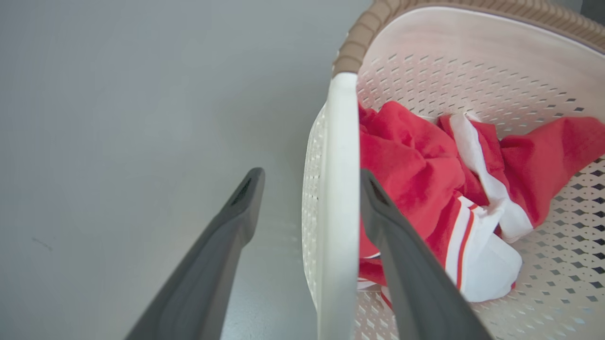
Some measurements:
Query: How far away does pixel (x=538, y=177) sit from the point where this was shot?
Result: 6.4 inches
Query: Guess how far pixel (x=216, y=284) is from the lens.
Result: 2.4 inches
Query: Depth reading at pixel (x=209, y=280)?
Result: 2.4 inches
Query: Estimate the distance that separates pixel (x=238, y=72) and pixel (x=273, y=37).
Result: 2.0 inches
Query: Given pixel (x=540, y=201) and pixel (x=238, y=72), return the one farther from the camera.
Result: pixel (x=238, y=72)
